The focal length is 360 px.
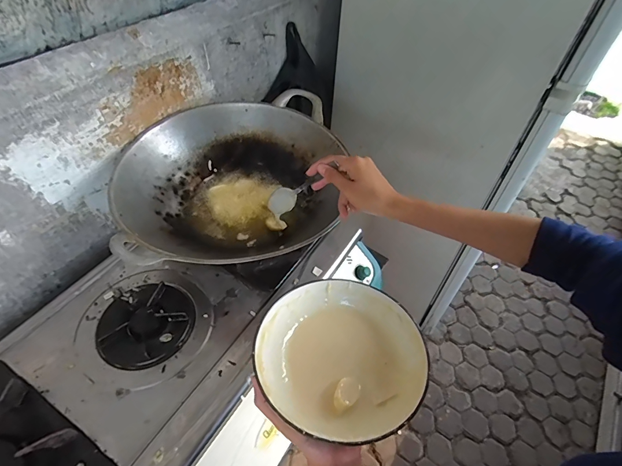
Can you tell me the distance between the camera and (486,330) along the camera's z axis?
154.8 cm

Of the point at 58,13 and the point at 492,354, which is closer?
the point at 58,13

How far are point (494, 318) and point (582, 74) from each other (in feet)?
3.93

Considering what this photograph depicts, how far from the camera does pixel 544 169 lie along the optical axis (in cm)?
227.6

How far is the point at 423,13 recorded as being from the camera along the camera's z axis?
752 millimetres

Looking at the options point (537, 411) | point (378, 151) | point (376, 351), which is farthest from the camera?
point (537, 411)

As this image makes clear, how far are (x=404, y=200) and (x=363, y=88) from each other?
61.3cm

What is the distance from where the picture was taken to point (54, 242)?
0.62 meters

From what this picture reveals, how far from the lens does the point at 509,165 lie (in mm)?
813

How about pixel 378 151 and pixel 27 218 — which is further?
pixel 378 151

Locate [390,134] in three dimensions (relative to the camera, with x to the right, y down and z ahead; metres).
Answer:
(0.217, -0.265, 0.961)

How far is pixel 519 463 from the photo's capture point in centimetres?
122.7

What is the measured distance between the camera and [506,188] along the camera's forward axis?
86.1 cm

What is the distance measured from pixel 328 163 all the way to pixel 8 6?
46.8 centimetres

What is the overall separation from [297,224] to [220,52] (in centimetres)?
37.1

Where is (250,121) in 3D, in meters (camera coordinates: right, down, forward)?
(-0.115, -0.215, 0.706)

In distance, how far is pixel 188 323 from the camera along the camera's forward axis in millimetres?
570

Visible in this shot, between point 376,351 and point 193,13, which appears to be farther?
point 193,13

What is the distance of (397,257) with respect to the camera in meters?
1.23

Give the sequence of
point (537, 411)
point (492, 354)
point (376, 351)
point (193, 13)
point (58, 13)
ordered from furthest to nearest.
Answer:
point (492, 354) > point (537, 411) > point (193, 13) > point (58, 13) > point (376, 351)

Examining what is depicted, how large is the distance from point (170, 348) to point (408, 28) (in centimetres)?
80.2

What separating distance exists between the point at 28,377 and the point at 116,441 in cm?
16.2

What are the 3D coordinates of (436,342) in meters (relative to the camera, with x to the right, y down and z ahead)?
(0.532, 0.461, 1.496)
